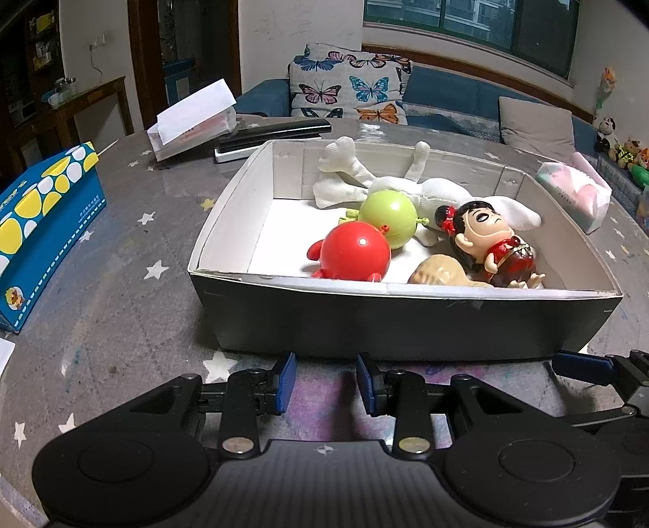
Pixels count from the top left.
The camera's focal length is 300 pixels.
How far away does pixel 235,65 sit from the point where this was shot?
154.5 centimetres

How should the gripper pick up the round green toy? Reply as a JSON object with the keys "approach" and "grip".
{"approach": "from above, clear of the toys around it", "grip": "close gently on opposite sides of the round body"}

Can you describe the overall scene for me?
An open box of small toys sits on a grey table decorated with stars, with black gripper fingers in the foreground. Packs of tissues and a blue and yellow box are also on the table. Behind it are a blue sofa with cushions and a window.

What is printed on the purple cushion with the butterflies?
That cushion is white, not purple; it has butterflies on it.

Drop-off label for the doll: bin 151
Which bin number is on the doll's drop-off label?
Bin 151

